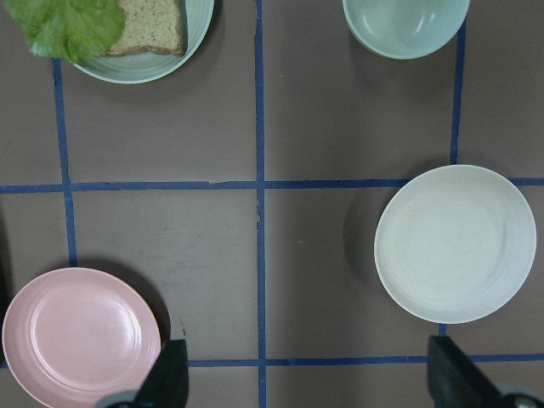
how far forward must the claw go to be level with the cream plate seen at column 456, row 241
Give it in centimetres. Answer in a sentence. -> The cream plate seen at column 456, row 241 lies ahead of the gripper tips, along the gripper axis, by 34.6 cm.
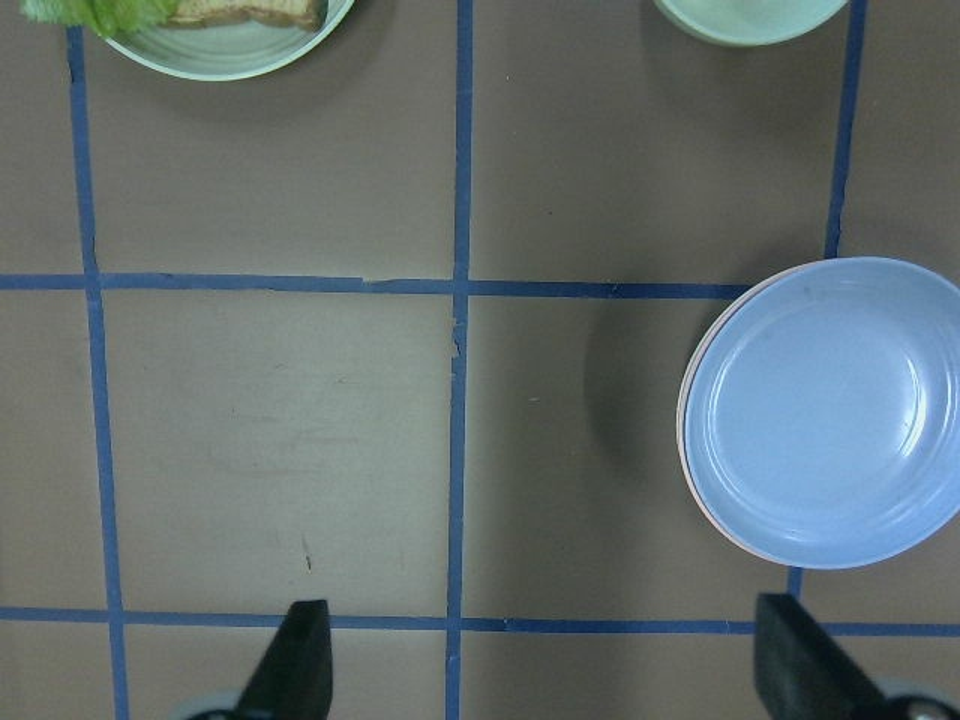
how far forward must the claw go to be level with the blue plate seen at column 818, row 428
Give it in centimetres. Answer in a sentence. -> The blue plate seen at column 818, row 428 lies ahead of the gripper tips, along the gripper axis, by 31.2 cm.
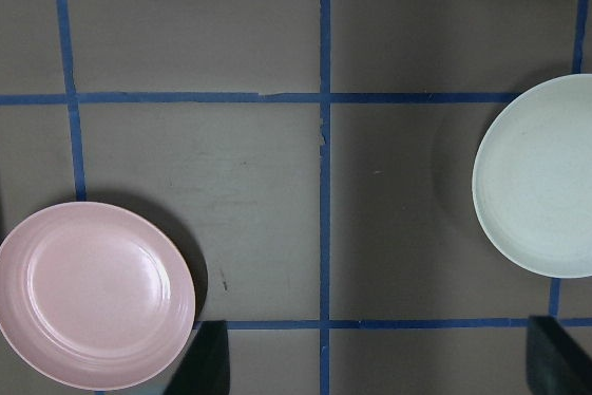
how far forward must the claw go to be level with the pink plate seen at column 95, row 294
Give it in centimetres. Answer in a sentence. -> The pink plate seen at column 95, row 294 lies ahead of the gripper tips, along the gripper axis, by 33.2 cm.
